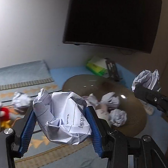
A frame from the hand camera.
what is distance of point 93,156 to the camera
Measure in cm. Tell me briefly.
Estimated at 24.9 centimeters.

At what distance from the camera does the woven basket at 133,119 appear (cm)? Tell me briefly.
It's 32.2 centimeters away.

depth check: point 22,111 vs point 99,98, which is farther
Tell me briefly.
Point 99,98 is the more distant one.

